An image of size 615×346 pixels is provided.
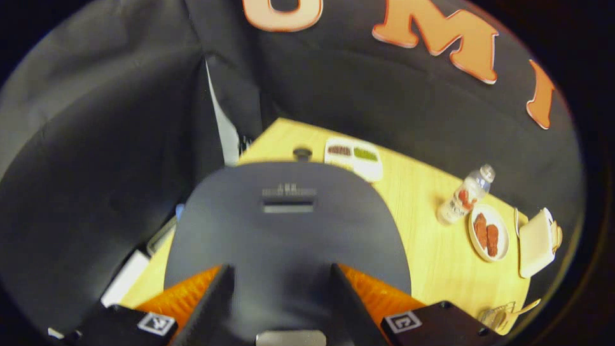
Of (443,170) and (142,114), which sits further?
(443,170)

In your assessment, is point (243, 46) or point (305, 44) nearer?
point (305, 44)

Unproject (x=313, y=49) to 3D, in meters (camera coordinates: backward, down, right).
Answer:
(-0.526, -0.439, 0.039)

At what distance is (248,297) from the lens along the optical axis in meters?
0.122

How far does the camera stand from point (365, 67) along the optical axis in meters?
0.506

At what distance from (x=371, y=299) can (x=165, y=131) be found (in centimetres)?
82.3

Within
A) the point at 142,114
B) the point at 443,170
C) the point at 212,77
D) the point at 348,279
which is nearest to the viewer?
the point at 348,279

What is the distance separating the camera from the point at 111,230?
460 millimetres

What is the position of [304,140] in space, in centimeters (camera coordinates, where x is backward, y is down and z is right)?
(-65.1, -11.8, -0.8)

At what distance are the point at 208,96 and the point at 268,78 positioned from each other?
0.295 meters

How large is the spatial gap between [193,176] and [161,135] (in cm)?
32.1

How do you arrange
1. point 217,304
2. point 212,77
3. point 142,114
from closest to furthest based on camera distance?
point 217,304 → point 142,114 → point 212,77

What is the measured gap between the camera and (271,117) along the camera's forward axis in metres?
0.869

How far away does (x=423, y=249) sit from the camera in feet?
1.213

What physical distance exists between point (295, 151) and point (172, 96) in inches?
20.53

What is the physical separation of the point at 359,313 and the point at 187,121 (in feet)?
2.901

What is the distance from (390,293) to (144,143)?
0.796m

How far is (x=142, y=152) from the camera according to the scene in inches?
21.62

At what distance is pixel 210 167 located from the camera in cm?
97.4

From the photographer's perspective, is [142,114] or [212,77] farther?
[212,77]

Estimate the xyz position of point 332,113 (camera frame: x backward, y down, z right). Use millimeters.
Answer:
(-675, -234, 93)

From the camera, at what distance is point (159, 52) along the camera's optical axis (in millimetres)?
440

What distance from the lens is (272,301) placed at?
0.402ft
